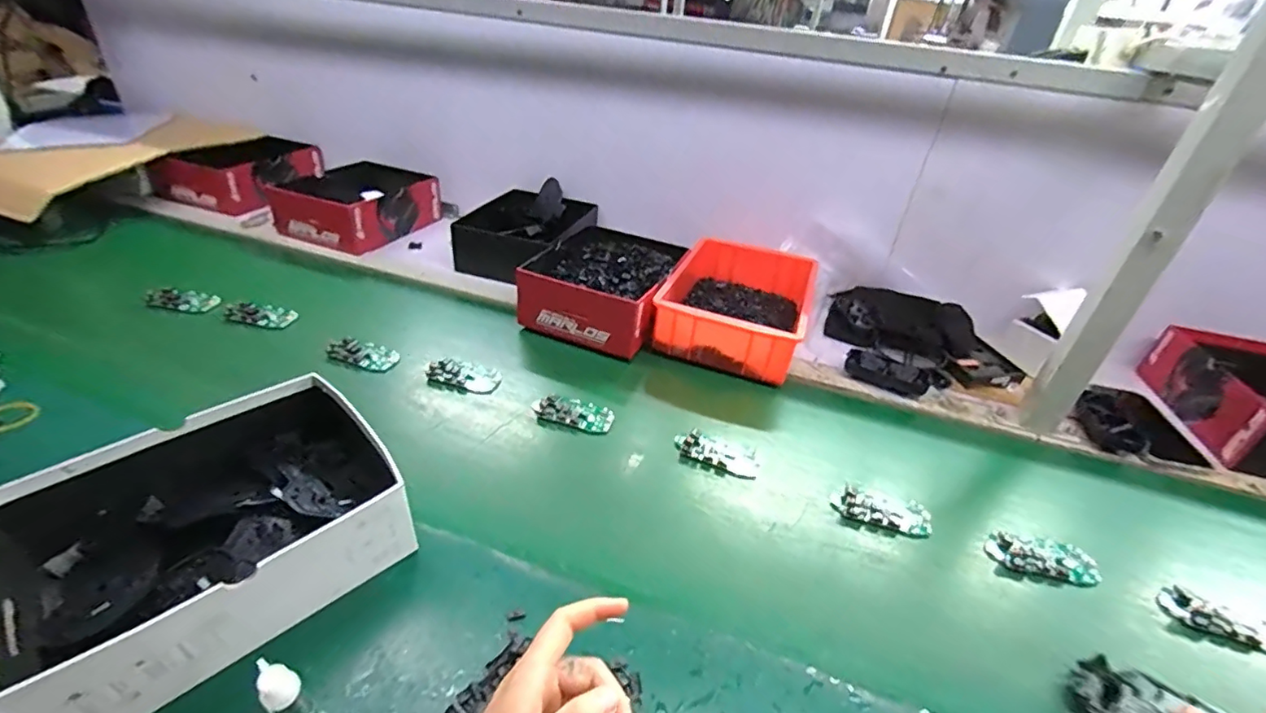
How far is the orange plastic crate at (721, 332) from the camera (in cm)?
85.2
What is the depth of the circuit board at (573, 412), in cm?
66.1
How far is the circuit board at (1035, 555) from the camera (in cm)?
54.5
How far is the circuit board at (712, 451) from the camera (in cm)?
62.6
